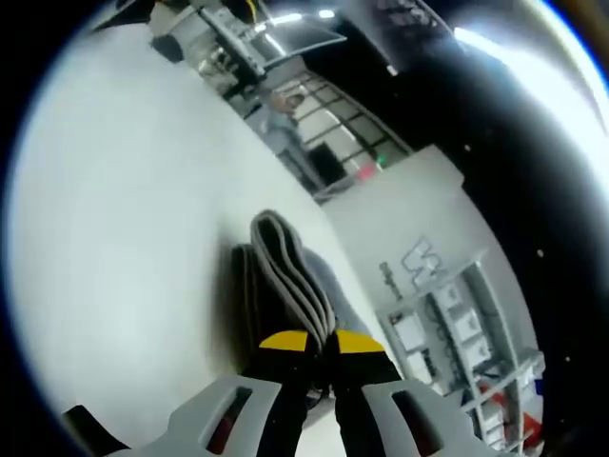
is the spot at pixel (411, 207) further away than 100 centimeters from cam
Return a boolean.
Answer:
true
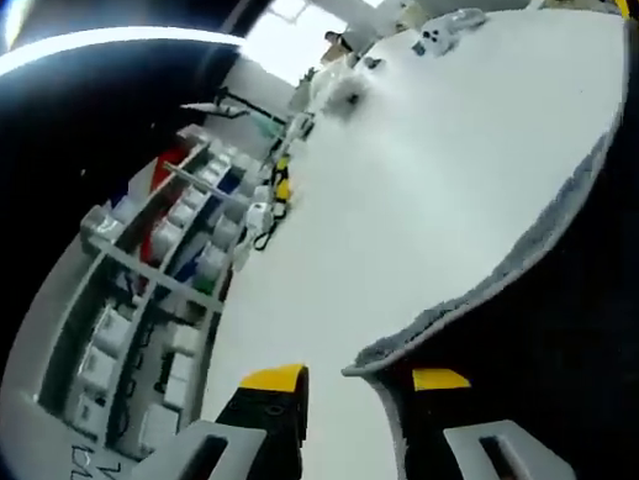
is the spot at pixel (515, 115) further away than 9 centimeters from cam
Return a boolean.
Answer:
true
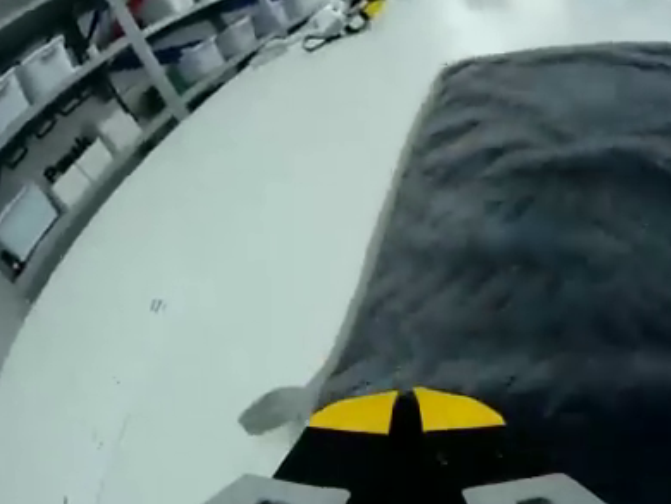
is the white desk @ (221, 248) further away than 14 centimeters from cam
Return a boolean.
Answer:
true
